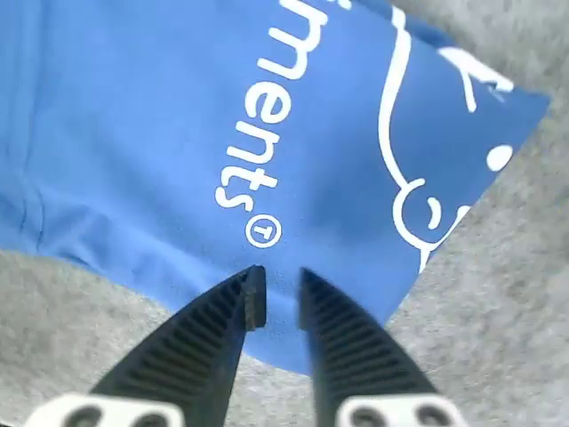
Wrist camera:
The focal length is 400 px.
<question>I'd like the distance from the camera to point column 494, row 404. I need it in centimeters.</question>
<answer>23.2 cm.</answer>
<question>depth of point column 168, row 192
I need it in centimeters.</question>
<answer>17.0 cm.</answer>
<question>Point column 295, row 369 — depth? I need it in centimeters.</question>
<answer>21.8 cm.</answer>
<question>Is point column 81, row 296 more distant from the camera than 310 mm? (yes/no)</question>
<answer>No.</answer>
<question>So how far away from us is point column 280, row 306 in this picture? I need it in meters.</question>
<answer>0.189 m.</answer>
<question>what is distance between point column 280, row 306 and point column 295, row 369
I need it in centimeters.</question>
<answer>5.1 cm.</answer>
